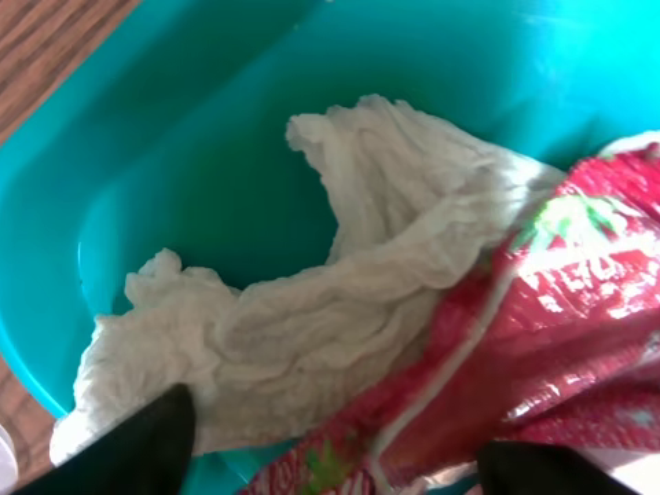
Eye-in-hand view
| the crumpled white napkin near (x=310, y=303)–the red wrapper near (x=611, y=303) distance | 51 mm. |
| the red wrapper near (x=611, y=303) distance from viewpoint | 67 mm. |
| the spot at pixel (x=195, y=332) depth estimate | 95 mm. |
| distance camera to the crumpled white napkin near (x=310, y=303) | 86 mm. |
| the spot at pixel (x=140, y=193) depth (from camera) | 102 mm. |
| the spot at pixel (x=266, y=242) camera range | 102 mm. |
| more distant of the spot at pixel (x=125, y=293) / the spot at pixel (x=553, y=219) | The spot at pixel (x=125, y=293). |
